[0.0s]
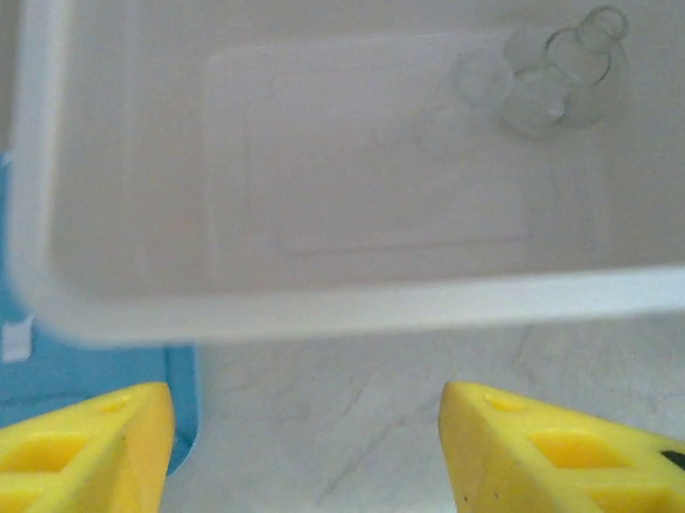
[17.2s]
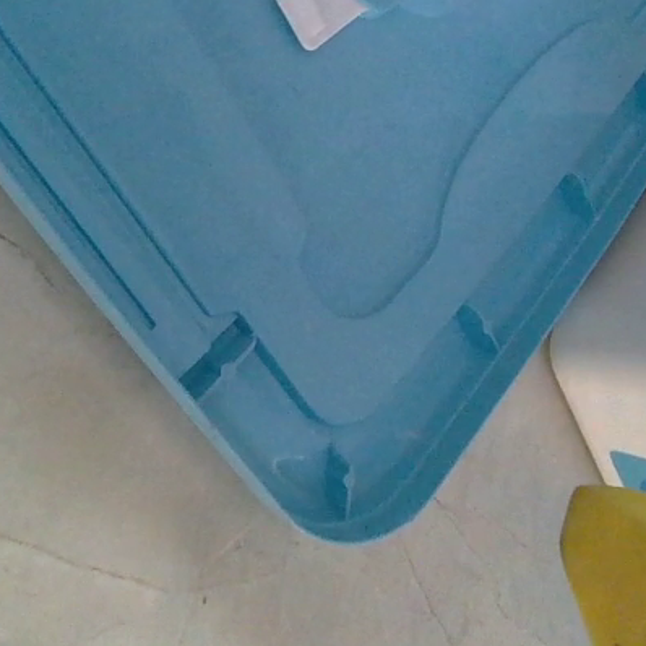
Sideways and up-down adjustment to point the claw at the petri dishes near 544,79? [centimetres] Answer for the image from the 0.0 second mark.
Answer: It needs 15.7 centimeters right and 3.2 centimeters up.
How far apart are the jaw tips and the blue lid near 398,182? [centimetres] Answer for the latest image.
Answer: Distance is 12.2 centimeters.
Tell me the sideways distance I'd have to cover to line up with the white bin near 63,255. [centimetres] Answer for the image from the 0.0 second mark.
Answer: 8.2 centimeters left, roughly.
